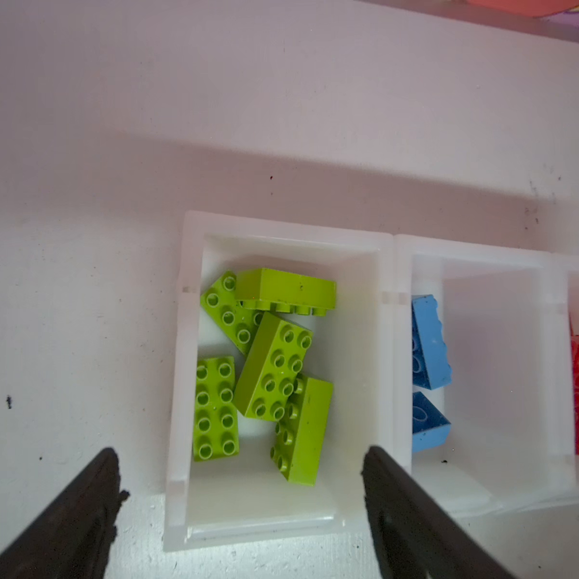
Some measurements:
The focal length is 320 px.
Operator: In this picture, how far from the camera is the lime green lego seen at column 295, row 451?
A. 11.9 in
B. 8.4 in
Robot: B
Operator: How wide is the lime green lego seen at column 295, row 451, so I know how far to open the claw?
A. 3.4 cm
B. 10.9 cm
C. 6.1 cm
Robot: A
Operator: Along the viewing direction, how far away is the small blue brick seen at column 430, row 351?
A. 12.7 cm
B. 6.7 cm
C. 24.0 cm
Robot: C
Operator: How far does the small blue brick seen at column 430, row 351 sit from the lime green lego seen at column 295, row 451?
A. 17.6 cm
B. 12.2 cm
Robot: B
